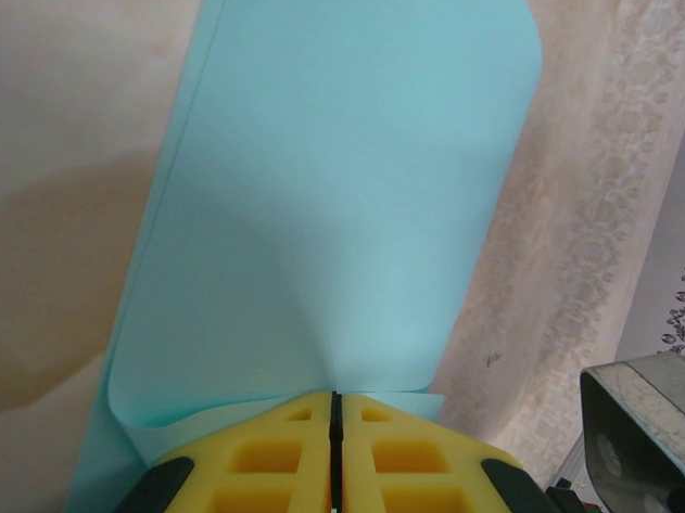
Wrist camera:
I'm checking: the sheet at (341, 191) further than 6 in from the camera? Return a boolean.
False
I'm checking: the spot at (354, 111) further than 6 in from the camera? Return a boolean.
False
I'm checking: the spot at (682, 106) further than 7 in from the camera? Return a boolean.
True
